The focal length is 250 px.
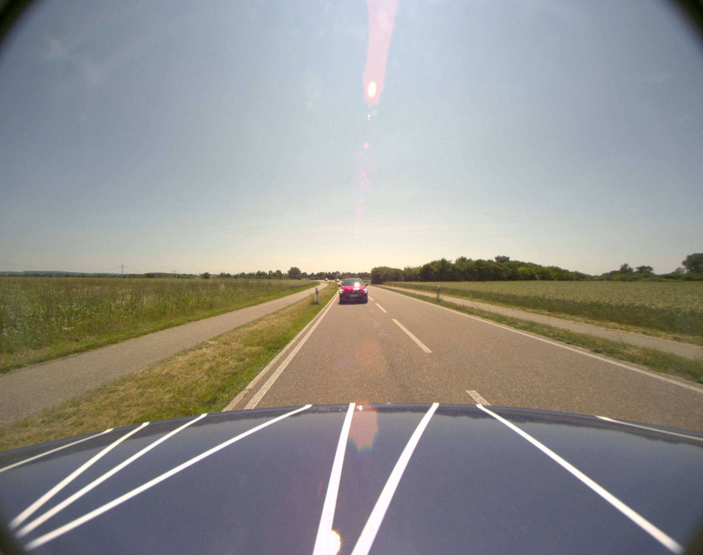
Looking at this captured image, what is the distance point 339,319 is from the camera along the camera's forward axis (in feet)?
33.1

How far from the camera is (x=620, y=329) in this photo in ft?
32.6

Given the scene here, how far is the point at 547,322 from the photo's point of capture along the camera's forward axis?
12060 mm

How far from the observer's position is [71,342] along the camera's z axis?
739 centimetres

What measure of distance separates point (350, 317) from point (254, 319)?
17.2 feet

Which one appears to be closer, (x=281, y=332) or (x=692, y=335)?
(x=281, y=332)

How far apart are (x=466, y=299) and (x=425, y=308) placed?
11738mm

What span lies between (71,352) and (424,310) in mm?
12418

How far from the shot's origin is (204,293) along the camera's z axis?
53.4 ft

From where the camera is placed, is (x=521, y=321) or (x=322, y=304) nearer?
(x=521, y=321)

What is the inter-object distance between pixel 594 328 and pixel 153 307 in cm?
2016

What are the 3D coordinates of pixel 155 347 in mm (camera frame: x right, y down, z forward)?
(-6044, 2045, 7561)

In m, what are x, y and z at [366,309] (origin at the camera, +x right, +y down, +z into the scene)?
(0.71, 1.55, 13.27)

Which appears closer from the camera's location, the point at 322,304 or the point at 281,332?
the point at 281,332

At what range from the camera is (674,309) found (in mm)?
9352

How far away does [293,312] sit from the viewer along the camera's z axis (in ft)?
43.7

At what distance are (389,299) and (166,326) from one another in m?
13.5

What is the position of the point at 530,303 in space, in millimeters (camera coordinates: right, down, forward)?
(11710, 1516, 16231)

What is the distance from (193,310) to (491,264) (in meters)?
78.5

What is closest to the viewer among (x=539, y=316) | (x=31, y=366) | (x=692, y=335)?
(x=31, y=366)

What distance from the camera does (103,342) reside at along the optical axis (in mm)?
7787

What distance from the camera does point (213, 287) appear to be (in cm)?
2837

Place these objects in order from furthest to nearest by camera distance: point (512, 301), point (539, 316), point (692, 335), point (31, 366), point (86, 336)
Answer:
point (512, 301) > point (539, 316) > point (692, 335) > point (86, 336) > point (31, 366)
